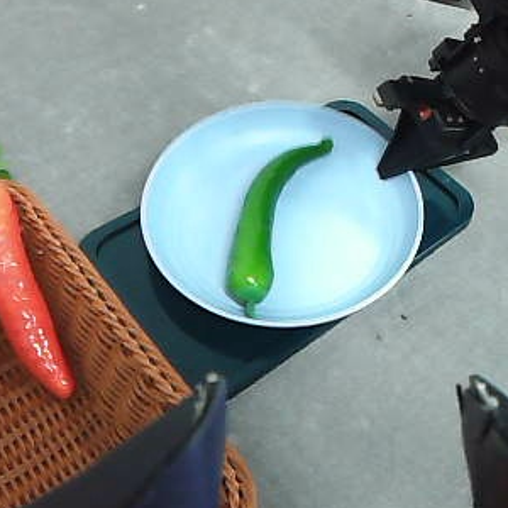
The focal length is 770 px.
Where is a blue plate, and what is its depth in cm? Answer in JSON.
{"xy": [346, 226], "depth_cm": 57.3}
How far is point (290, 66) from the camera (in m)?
0.684
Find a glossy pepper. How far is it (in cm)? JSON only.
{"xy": [249, 281], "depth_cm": 50.6}
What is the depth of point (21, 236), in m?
0.478
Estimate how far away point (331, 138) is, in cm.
61.5
